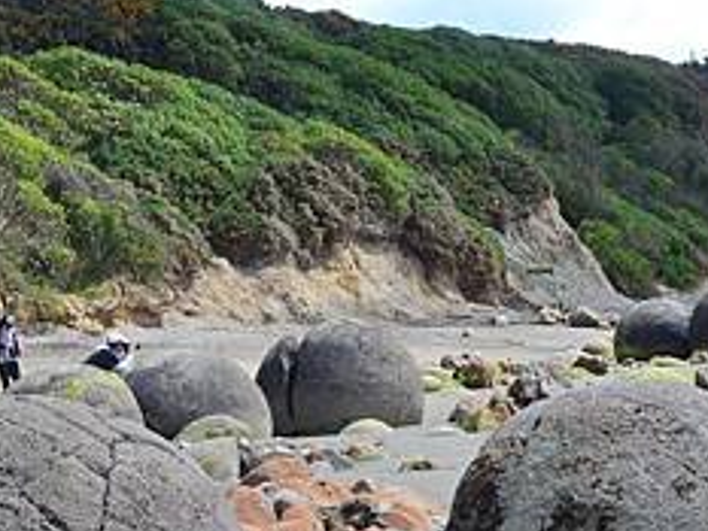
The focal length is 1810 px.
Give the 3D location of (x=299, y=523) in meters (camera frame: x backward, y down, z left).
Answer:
(-9.56, 1.37, 0.29)

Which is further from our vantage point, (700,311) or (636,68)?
(636,68)

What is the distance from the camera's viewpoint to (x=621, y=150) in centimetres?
6980

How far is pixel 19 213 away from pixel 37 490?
2443 cm

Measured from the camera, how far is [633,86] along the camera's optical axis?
7759cm

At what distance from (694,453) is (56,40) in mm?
45888

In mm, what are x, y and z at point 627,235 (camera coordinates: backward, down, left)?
(-55931, -913, -8308)

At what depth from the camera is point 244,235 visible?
38.8 meters

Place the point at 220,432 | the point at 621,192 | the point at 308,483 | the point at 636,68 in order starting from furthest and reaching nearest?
the point at 636,68
the point at 621,192
the point at 220,432
the point at 308,483

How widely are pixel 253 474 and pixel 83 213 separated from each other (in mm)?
22405

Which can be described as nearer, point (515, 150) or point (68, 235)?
point (68, 235)

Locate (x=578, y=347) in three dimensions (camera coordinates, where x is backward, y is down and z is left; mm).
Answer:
(-33227, 1496, -4075)

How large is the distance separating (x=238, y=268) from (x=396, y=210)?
5561 mm

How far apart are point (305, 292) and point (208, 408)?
22.0m

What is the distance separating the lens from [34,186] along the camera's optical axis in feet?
109

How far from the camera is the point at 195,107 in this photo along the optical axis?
147ft

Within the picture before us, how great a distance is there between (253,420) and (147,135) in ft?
83.3

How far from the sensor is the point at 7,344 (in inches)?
824

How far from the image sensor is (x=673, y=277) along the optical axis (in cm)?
5558

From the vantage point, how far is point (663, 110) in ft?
247

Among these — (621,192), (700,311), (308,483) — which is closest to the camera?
(308,483)

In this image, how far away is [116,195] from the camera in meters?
36.5

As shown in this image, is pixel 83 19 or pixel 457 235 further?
pixel 83 19
